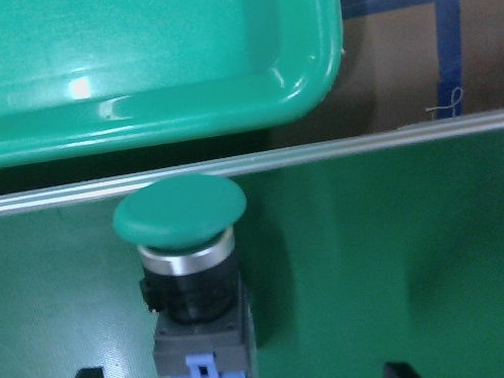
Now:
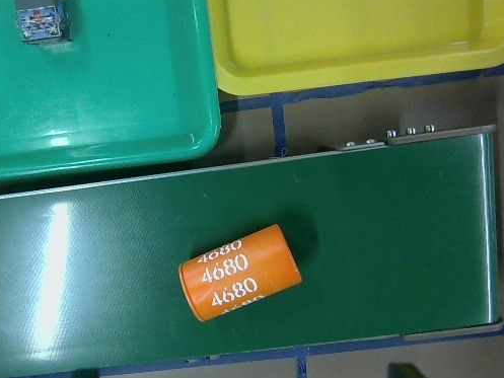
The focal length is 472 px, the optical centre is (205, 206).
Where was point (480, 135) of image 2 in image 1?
out of view
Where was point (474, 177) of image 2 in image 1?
out of view
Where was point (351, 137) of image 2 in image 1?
out of view
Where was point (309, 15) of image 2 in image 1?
out of view
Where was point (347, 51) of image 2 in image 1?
out of view
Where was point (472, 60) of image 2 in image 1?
out of view
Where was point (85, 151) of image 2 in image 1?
[66, 115]
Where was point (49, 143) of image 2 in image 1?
out of view
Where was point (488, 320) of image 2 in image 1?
out of view
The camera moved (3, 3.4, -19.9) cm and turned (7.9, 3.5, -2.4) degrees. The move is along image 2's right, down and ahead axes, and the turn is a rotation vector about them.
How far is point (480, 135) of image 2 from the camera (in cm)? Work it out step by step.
In image 1: out of view, so can't triangulate
Depth: about 34.2 cm
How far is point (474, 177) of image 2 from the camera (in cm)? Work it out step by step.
In image 1: out of view, so can't triangulate
Depth: about 34.8 cm
